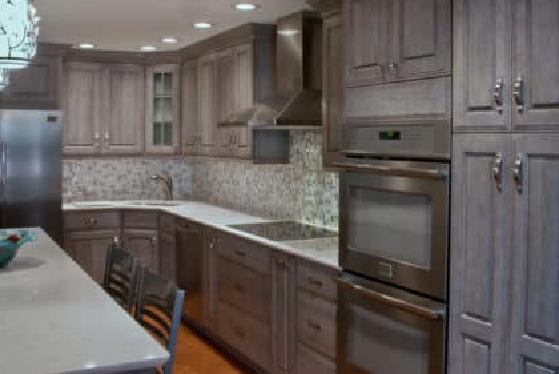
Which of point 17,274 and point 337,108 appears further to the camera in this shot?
point 337,108

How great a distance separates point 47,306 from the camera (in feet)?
7.79

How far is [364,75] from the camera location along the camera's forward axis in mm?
2993

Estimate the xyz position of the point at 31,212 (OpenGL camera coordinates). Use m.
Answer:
(-2.20, -0.22, -5.90)

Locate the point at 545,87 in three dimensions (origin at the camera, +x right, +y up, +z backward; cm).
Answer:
(86, 32, -208)

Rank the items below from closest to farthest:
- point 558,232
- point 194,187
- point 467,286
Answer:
point 558,232
point 467,286
point 194,187

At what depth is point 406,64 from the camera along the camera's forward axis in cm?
272

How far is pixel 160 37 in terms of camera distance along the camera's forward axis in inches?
218

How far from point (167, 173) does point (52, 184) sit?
133cm

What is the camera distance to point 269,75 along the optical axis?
16.0ft

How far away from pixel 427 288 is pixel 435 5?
113 centimetres

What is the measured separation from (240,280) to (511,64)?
2.63 m

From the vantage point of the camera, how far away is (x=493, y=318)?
232cm

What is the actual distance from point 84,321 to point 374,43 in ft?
5.57

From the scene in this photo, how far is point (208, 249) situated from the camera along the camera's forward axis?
4927 millimetres

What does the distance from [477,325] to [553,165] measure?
0.69 metres

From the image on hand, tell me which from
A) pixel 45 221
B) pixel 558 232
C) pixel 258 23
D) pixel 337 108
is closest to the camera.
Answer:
pixel 558 232

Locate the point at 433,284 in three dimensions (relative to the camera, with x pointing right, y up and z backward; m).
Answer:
(0.62, -0.39, -2.59)

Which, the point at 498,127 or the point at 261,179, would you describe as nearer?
the point at 498,127

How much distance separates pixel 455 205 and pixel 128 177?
4970mm

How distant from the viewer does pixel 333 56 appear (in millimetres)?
3693

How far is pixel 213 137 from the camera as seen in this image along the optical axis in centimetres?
562
